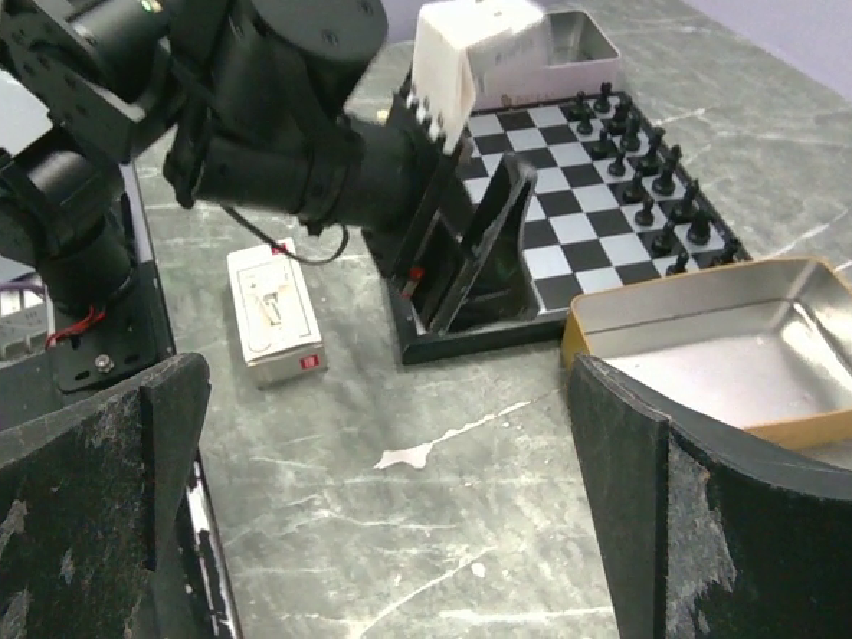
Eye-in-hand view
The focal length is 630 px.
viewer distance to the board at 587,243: 0.500 m
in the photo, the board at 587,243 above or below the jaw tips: above
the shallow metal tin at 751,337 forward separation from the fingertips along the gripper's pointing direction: 0.183 m
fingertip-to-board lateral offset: right 0.147 m
